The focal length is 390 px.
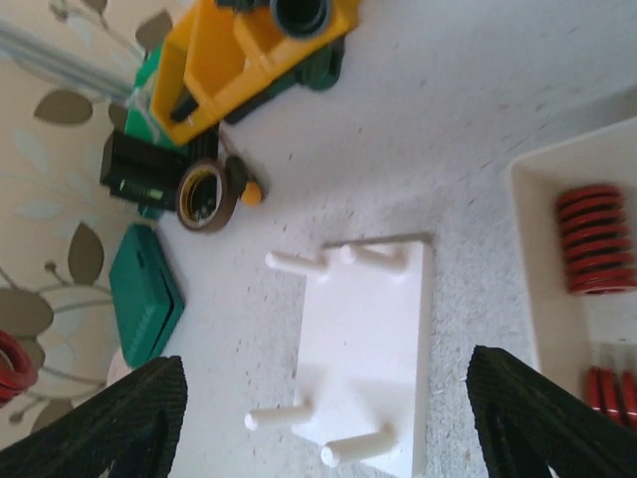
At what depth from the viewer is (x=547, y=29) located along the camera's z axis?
258 millimetres

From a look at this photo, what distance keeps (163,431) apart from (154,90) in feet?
2.018

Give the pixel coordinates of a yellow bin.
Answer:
(239, 50)

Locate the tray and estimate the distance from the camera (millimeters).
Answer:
(537, 289), 179 millimeters

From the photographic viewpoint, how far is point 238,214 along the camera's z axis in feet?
1.616

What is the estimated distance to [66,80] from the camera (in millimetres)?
689

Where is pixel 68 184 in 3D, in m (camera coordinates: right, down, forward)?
(-0.431, -0.092, 0.667)

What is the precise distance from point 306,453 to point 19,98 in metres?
0.709

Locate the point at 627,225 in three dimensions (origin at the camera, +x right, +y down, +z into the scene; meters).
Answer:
(0.164, -0.006, 0.201)

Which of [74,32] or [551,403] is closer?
[551,403]

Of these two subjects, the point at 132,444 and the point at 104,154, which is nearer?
the point at 132,444

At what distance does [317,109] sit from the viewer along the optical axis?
423 mm

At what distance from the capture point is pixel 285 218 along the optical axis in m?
0.421

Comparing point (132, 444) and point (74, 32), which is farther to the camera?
point (74, 32)

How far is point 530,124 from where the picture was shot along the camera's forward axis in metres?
0.252

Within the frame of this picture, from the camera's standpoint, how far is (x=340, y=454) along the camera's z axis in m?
0.229

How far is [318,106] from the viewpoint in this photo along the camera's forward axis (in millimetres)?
424

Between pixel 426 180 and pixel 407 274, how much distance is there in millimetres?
76

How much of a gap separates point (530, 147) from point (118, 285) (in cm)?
60.2
